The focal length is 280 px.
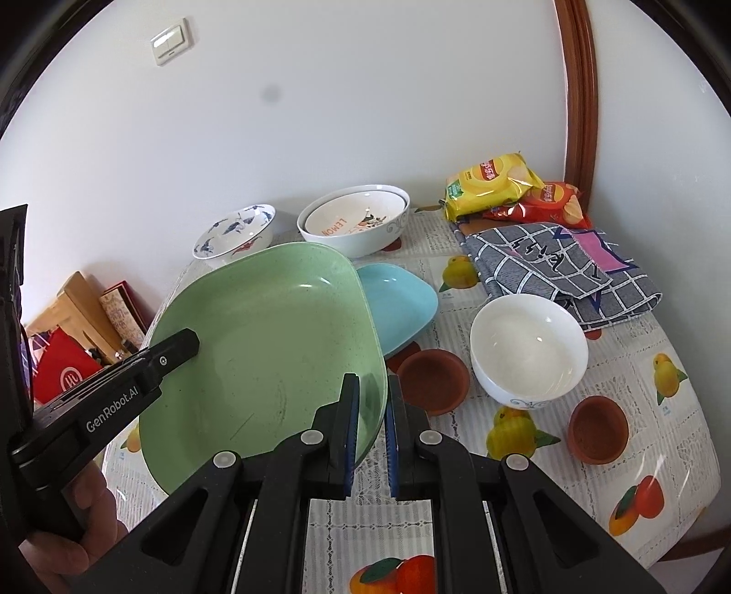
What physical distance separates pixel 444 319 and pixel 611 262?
0.281 metres

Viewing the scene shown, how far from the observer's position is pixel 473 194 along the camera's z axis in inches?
16.60

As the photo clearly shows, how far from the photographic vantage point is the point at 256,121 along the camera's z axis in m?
0.421

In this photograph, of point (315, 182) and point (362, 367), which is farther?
point (315, 182)

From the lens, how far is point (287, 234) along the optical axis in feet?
1.886

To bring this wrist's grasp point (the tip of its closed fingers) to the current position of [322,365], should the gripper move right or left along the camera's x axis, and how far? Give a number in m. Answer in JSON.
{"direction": "left", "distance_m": 0.026}

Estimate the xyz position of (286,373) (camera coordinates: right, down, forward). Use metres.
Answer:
(-0.046, 0.034, 0.147)

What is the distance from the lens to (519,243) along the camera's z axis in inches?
13.83

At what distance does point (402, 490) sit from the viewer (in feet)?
0.208

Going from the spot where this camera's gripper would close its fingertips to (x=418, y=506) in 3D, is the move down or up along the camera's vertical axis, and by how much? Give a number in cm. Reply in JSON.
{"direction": "down", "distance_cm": 13.2}

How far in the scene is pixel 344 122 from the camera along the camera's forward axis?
0.445m

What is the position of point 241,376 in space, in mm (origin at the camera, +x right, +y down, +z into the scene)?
(-76, 38, 150)

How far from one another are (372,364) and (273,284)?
0.093 meters

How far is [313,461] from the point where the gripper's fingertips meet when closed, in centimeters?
6.2

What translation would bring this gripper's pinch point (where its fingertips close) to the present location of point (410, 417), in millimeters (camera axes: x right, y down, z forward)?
(12, -1, -40)

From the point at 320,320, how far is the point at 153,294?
32.46 inches

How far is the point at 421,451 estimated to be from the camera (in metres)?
0.072

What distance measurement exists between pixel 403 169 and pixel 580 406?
0.510 metres

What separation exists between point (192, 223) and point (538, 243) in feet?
2.309

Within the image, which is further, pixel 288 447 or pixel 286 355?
pixel 286 355

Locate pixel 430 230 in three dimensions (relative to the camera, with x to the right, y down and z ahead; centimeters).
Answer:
(10.5, -14.5, 48.2)

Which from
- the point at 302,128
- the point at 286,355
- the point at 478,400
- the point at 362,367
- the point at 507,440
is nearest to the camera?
the point at 362,367

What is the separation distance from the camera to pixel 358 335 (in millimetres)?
142

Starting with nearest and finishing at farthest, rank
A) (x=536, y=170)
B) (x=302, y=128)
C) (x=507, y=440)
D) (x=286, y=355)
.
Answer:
(x=286, y=355)
(x=507, y=440)
(x=302, y=128)
(x=536, y=170)

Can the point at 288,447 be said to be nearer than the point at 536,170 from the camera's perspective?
Yes

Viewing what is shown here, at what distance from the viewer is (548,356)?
24.7 cm

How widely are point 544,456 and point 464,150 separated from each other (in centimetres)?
54.8
